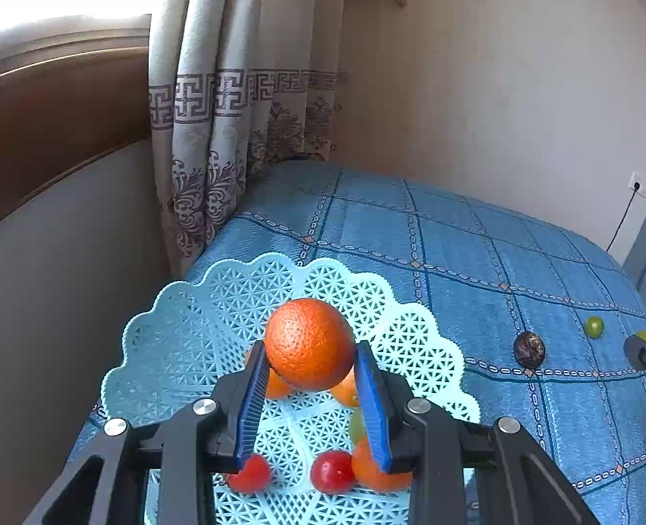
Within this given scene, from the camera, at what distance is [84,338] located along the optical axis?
24.1 cm

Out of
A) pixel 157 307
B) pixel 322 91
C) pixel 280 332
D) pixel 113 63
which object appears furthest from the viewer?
pixel 322 91

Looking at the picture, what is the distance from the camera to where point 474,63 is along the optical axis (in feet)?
2.808

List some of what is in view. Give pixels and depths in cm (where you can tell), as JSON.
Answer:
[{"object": "patterned curtain", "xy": [224, 113], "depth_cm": 25.7}, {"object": "pale blue lattice basket", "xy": [195, 324], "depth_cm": 19.6}, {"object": "wooden window ledge", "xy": [17, 119]}]

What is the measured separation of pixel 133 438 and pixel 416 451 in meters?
0.076

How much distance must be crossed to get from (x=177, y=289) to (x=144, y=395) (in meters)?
0.075

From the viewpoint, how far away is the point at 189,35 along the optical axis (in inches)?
7.67

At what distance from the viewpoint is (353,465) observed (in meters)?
0.134

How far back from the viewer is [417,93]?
0.973m

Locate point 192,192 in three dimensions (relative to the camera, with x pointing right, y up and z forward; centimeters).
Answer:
(-13.4, 7.3, 28.8)

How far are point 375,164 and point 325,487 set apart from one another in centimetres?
117.3

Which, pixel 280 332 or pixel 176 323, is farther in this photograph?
pixel 176 323

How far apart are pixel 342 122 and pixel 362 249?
91.6 centimetres

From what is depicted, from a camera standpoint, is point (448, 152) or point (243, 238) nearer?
point (243, 238)

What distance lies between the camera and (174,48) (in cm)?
20.8

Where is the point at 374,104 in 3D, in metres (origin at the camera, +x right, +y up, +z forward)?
(0.200, 0.599, 1.029)

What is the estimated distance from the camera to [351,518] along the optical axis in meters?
0.122

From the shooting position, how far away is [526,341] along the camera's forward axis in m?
0.244
